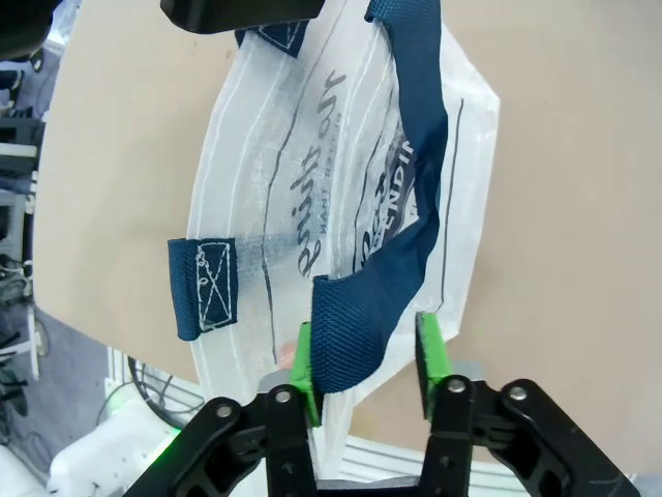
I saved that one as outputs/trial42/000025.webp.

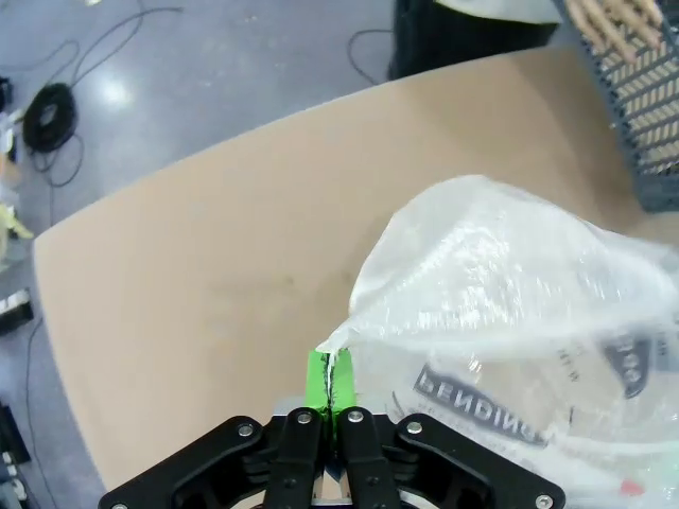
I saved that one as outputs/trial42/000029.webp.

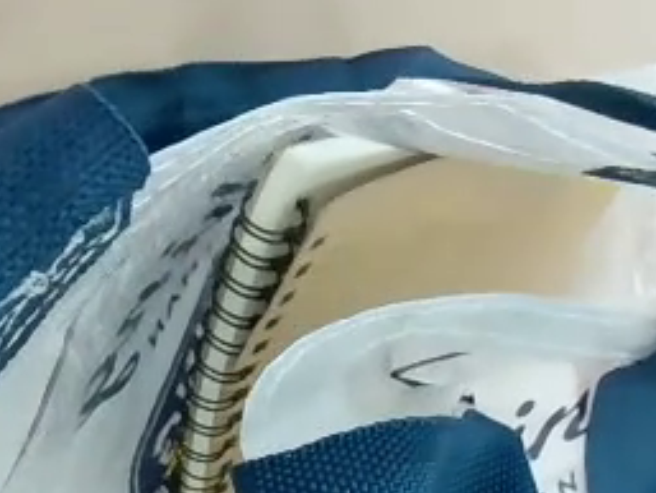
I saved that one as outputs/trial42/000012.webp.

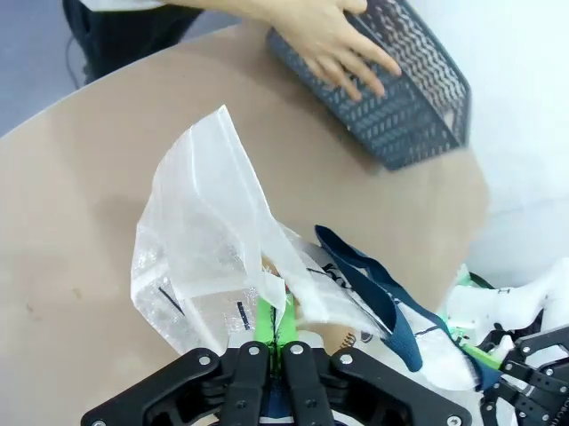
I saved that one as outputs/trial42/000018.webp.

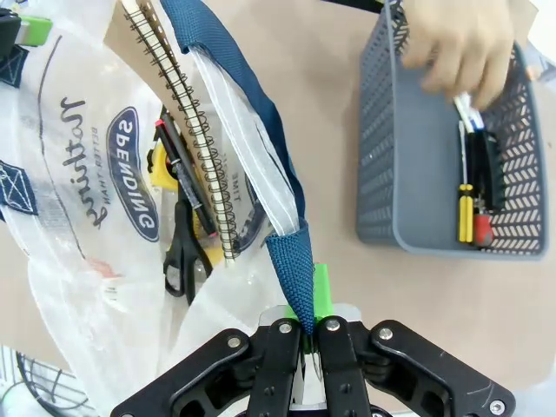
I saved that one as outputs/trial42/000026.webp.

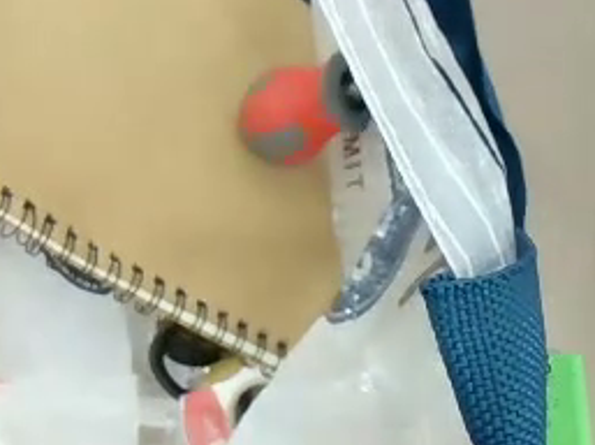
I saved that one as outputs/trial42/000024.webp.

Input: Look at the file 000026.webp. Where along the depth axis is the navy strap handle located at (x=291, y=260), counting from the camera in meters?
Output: 0.115 metres
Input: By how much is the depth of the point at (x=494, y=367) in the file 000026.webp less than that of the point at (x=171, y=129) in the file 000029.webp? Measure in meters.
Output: 1.057 metres
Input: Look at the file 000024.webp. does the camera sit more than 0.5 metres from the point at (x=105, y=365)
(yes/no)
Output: no
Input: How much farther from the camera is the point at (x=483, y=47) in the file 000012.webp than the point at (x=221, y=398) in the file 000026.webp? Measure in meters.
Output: 0.329 metres
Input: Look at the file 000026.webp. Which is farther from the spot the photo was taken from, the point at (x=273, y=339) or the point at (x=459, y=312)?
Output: the point at (x=459, y=312)
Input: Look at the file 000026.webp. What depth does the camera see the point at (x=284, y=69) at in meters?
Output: 0.385 metres
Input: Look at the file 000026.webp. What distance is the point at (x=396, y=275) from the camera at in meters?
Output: 0.375 metres
